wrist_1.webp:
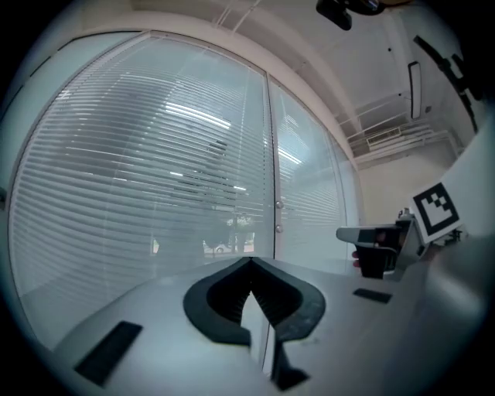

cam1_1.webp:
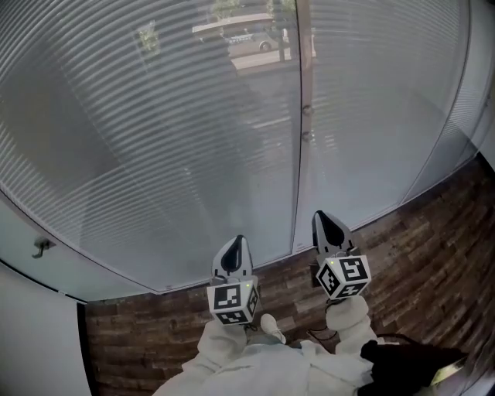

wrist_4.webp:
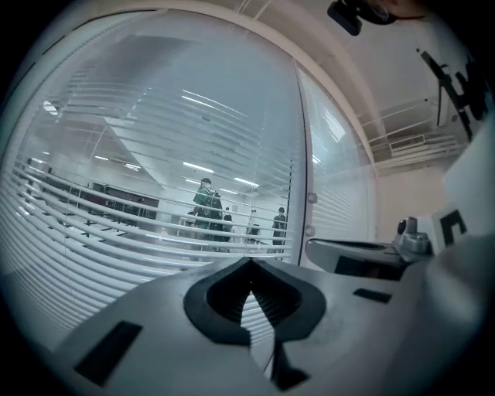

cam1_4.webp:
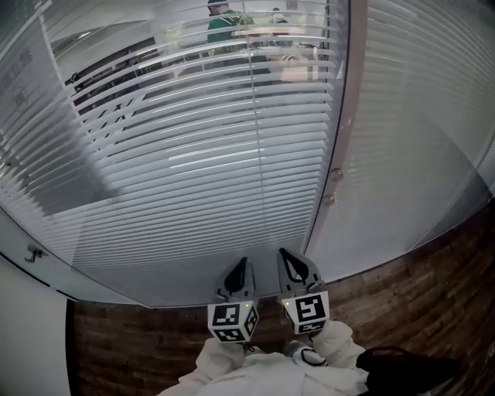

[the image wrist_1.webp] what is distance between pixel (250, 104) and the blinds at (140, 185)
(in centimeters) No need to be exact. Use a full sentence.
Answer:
The vector from pixel (250, 104) to the blinds at (140, 185) has a length of 66cm.
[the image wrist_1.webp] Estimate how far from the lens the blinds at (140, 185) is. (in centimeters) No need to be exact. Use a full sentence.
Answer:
The estimated depth of the blinds at (140, 185) from the camera is 24cm.
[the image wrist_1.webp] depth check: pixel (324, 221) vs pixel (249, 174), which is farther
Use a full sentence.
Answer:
Of pixel (324, 221) and pixel (249, 174), the more distant from the viewpoint is pixel (324, 221).
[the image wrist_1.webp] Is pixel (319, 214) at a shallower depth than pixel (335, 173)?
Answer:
Yep
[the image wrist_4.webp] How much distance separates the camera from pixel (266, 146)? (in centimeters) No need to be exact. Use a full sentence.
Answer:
From the lens, pixel (266, 146) is about 29cm away.
